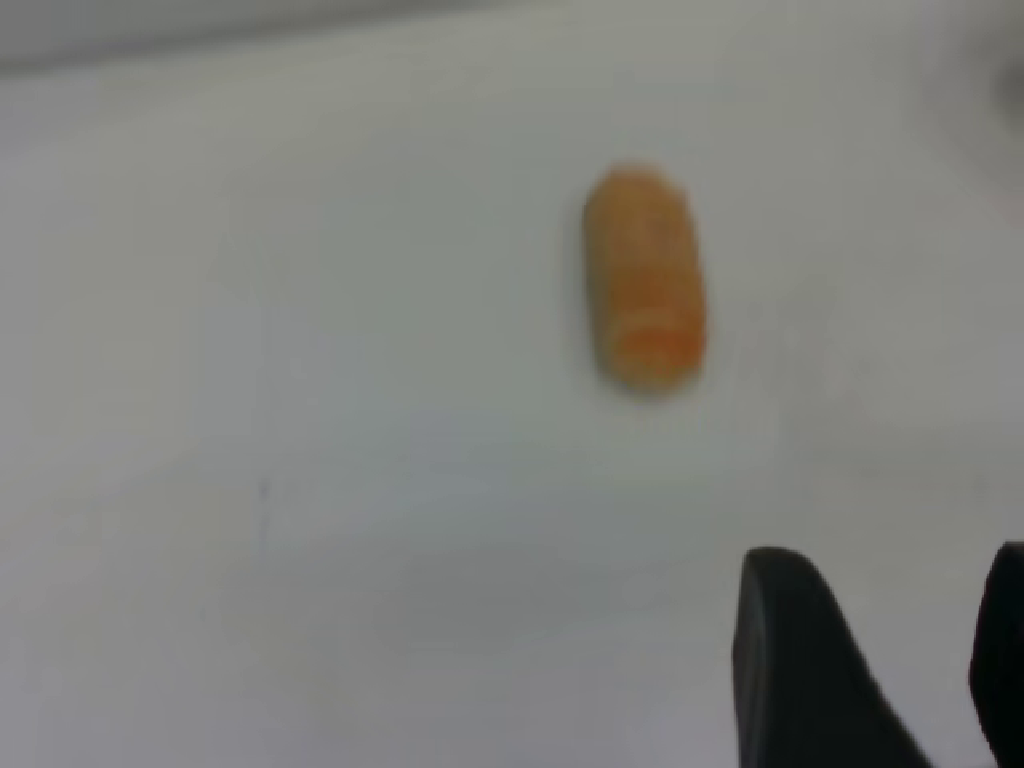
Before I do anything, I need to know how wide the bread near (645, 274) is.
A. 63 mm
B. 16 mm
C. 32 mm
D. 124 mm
A
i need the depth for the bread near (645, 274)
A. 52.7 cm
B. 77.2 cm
A
